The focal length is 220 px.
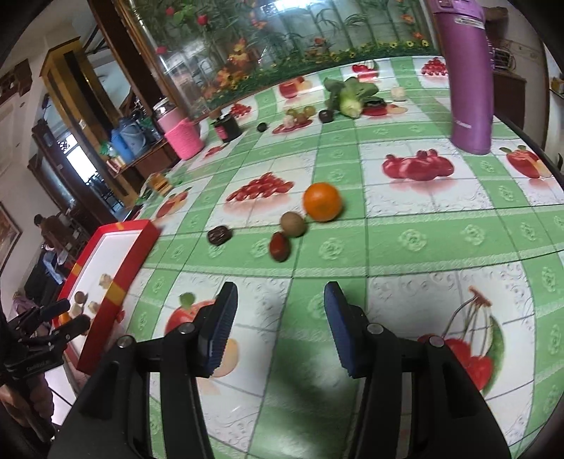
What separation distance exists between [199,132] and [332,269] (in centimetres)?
67.8

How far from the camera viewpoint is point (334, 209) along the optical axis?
18.1 cm

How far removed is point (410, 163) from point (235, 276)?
221 millimetres

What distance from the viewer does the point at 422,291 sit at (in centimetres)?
11.8

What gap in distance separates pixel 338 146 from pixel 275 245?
18.3 centimetres

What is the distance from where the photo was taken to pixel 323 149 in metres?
0.285

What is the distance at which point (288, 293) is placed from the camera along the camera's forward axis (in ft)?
0.524

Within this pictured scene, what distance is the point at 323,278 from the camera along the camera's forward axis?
15.8 cm

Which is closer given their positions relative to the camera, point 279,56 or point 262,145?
point 262,145

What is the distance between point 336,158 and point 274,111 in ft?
1.174

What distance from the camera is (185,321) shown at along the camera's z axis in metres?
0.174

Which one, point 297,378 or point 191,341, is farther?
point 297,378

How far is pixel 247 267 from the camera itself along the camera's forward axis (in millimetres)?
194

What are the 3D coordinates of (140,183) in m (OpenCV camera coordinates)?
(-1.450, -0.512, 1.886)

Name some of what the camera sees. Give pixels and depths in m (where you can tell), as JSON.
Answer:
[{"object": "purple bottle", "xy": [470, 78]}, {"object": "dark wrinkled fruit", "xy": [219, 236], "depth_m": 0.225}, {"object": "green checked tablecloth", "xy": [405, 240], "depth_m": 0.150}, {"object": "red-rimmed tray", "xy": [116, 263]}, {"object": "greenish-brown fruit", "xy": [292, 223], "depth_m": 0.187}, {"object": "red fruit", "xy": [280, 246], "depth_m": 0.180}]

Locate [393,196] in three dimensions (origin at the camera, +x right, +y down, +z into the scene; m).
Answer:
(0.108, -0.034, 0.183)

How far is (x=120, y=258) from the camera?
0.995 feet

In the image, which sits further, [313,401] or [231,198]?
[231,198]
